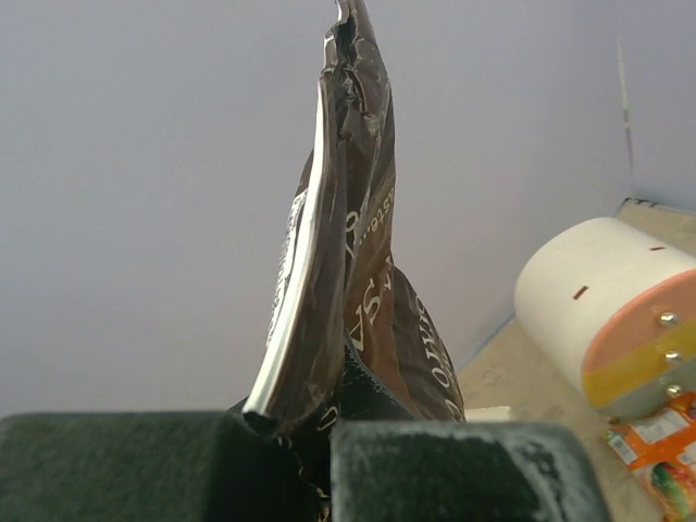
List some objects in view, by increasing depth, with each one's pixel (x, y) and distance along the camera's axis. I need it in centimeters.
white cylinder: [581, 289]; 55.6 cm
orange snack packet: [659, 448]; 56.5 cm

